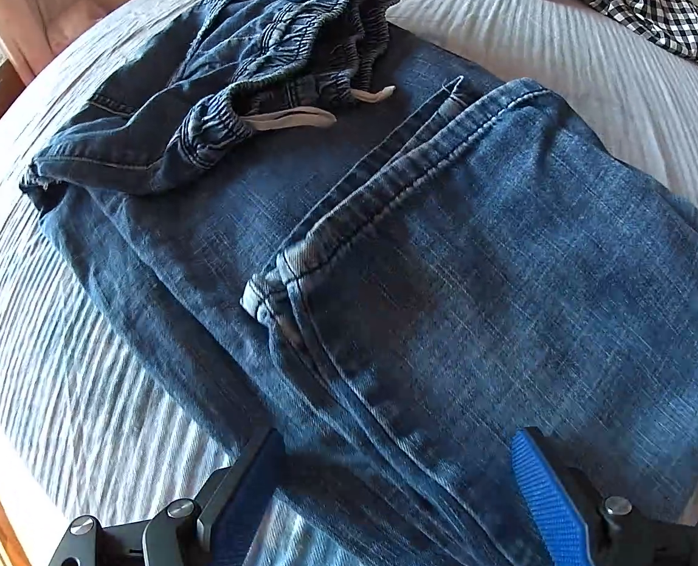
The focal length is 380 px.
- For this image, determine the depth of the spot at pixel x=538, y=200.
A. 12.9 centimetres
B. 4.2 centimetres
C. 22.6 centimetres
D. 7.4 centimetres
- A.
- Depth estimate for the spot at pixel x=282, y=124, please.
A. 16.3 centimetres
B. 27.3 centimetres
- A.
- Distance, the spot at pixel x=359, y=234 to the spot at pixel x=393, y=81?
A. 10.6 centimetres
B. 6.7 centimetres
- A.
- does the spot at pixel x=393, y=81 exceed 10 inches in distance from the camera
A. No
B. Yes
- A.
